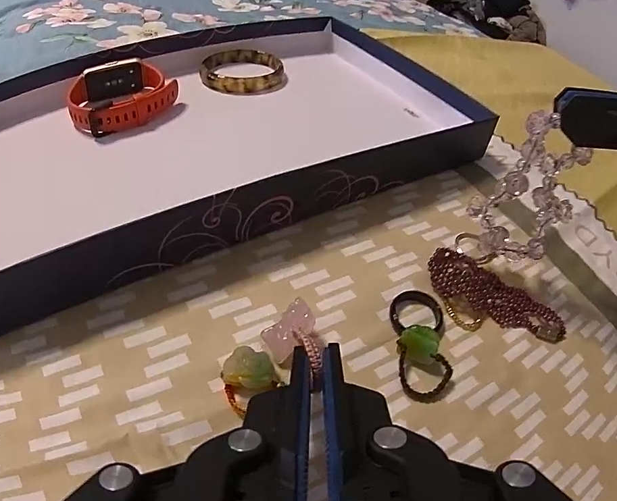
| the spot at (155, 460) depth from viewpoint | 4.4 inches. |
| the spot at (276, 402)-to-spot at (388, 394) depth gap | 1.7 inches. |
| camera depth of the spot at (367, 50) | 11.9 inches. |
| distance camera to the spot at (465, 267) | 7.1 inches. |
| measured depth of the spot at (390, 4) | 32.6 inches. |
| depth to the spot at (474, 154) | 9.4 inches. |
